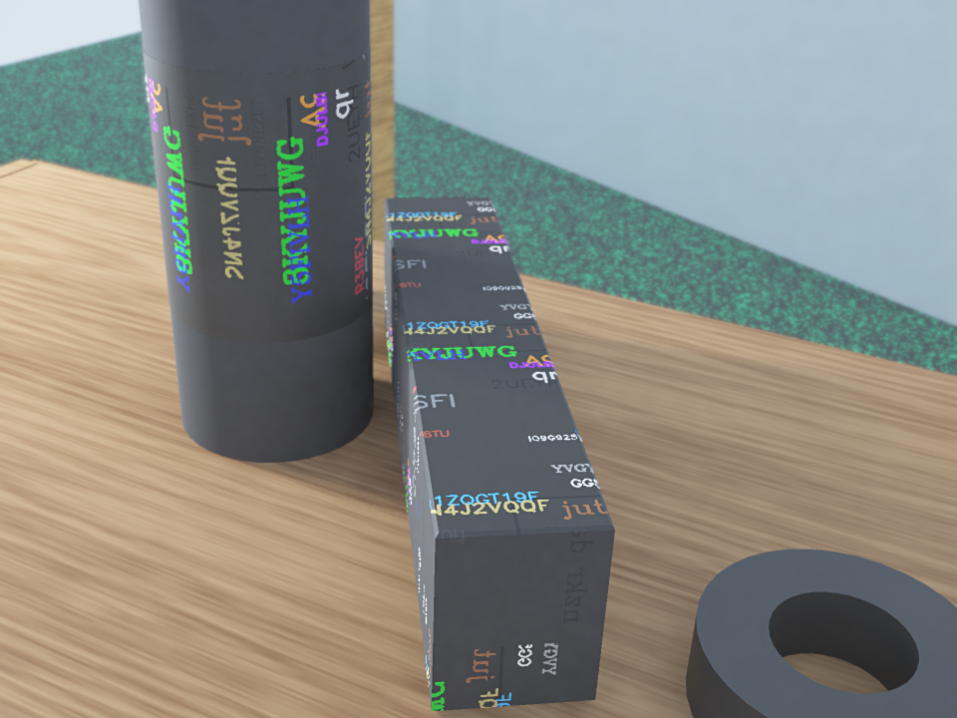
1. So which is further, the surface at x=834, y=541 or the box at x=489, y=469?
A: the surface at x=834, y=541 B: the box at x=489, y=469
A: the surface at x=834, y=541
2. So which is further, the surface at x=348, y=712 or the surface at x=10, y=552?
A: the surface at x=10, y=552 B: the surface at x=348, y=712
A: the surface at x=10, y=552
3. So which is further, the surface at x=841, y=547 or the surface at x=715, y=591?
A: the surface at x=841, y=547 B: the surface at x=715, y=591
A: the surface at x=841, y=547
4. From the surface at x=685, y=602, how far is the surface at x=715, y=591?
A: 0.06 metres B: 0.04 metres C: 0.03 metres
C: 0.03 metres
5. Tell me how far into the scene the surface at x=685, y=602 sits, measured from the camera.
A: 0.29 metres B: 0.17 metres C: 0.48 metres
A: 0.29 metres
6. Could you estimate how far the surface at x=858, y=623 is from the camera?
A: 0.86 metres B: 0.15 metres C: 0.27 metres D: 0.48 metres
C: 0.27 metres
